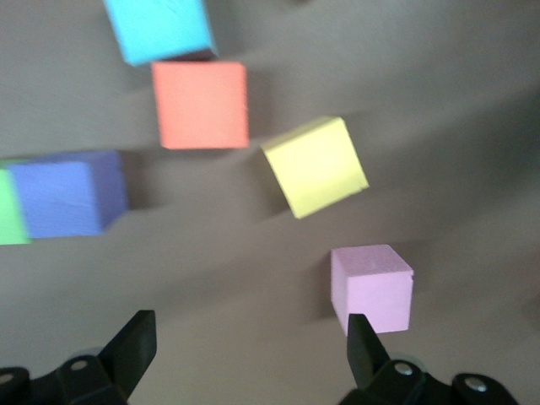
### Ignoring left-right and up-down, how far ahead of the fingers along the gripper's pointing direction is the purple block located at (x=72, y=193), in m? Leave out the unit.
0.089

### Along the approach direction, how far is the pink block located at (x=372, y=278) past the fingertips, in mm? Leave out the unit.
125

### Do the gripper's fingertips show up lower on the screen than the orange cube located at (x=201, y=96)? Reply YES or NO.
YES

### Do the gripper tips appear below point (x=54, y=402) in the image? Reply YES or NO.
NO

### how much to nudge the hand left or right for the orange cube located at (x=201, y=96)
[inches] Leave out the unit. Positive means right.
-1.6

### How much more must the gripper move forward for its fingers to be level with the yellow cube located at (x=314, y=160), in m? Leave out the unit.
0.098

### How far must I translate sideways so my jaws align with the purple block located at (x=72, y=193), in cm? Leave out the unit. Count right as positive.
-14.3

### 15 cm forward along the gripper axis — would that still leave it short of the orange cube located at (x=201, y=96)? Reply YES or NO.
NO

